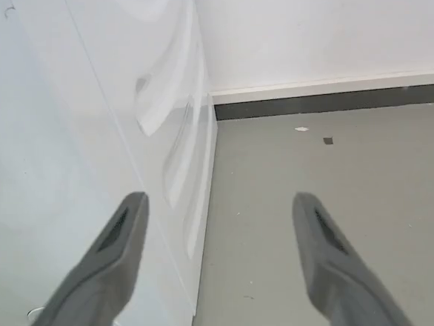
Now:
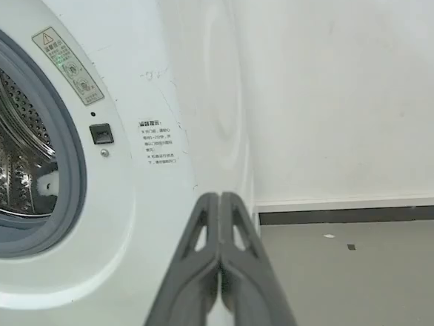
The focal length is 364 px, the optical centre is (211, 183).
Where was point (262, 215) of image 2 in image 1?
[218, 108]
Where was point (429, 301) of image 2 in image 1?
[423, 203]
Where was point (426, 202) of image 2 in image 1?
[422, 81]
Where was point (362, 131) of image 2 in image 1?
out of view
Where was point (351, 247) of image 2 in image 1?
[328, 141]
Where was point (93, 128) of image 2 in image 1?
out of view
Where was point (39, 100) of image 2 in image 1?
out of view
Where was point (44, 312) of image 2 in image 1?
out of view
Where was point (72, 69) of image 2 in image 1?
out of view
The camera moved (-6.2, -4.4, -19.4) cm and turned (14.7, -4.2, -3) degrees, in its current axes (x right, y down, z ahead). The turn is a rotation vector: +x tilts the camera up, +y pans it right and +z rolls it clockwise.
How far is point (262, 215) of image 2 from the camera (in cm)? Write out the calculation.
Match in image 1: (218, 108)
Lens distortion: small
With the camera's turn undone = (218, 108) rotated by (-14.7, 4.2, 3) degrees = (246, 203)
Parallax in x = 246 − 262 = -16 px
Pixels from centre = 246 − 211 = 35 px
Depth = (focal length × move right − pixels from centre × move ahead) ÷ parallax = (364 × (-6.2) − 35 × (-19.4)) ÷ (-16) = (-2256.8 − (-679)) ÷ (-16) = -1577.8 ÷ (-16) = 98.6 cm
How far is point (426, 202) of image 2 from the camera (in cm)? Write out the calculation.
Match in image 1: (422, 81)
Lens distortion: small
With the camera's turn undone = (422, 81) rotated by (-14.7, 4.2, 3) degrees = (454, 186)
Parallax in x = 454 − 426 = 28 px
Pixels from centre = 454 − 211 = 243 px
Depth = (focal length × move right − pixels from centre × move ahead) ÷ parallax = (364 × (-6.2) − 243 × (-19.4)) ÷ 28 = (-2256.8 − (-4714.2)) ÷ 28 = 2457.4 ÷ 28 = 87.8 cm
